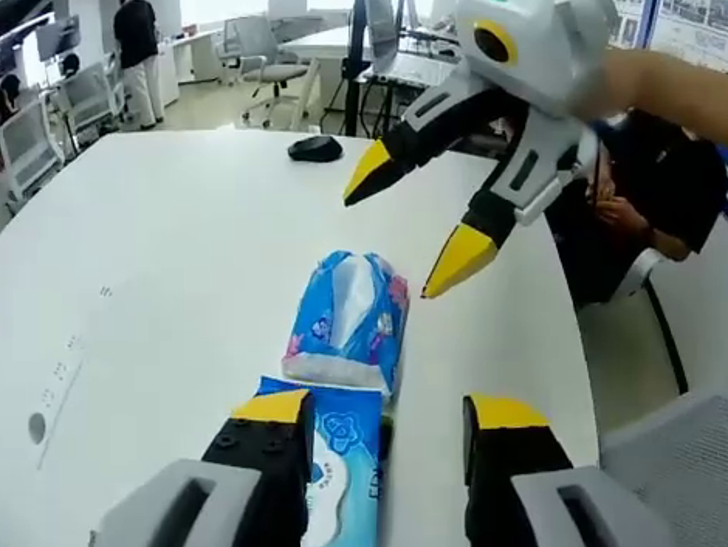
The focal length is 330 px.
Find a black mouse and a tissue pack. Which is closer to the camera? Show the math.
Black mouse: at (315, 147), depth ≈ 55.5 cm
Tissue pack: at (349, 321), depth ≈ 26.6 cm
Compare the depths: 26.6 < 55.5
Answer: tissue pack
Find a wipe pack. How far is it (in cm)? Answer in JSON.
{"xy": [336, 476], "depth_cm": 17.9}
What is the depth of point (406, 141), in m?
0.20
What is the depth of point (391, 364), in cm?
26.4
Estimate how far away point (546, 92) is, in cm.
13.5
